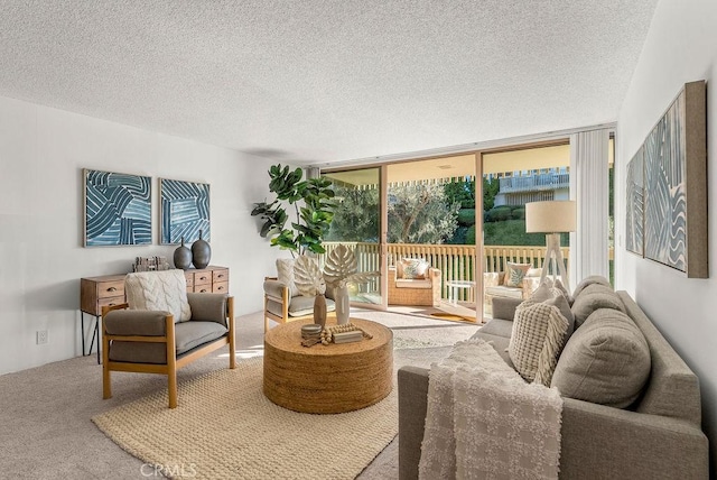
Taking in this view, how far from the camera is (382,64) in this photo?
8.48 feet

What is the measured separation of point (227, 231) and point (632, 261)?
454 centimetres

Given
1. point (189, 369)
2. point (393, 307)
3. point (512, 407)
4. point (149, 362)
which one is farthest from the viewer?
point (393, 307)

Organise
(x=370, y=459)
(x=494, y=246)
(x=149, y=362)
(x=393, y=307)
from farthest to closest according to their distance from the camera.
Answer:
(x=393, y=307) → (x=494, y=246) → (x=149, y=362) → (x=370, y=459)

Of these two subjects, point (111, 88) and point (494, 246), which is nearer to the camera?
point (111, 88)

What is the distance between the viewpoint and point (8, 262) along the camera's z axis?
10.7ft

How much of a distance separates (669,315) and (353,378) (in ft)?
5.69

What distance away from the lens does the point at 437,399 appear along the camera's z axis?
1.42 metres

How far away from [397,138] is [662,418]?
12.7ft

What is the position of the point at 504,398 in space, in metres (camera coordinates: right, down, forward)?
(0.49, 0.53, 1.27)

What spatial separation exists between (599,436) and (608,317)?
66 cm

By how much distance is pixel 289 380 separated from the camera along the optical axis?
97.7 inches

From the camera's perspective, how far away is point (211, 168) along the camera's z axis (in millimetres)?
4945

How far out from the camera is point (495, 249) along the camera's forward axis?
505cm

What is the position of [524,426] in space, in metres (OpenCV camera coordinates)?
(0.54, 0.61, 1.23)

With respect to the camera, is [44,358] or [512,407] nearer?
[512,407]

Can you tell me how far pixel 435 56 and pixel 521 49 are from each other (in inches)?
21.2

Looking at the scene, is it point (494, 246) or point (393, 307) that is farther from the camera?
point (393, 307)

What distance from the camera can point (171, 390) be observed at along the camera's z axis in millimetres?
2514

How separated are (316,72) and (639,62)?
218 centimetres

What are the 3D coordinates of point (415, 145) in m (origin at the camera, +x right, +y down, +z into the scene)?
(0.74, -1.23, 4.89)

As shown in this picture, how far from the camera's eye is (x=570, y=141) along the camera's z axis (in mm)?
4254

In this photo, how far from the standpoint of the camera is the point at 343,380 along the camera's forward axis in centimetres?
245
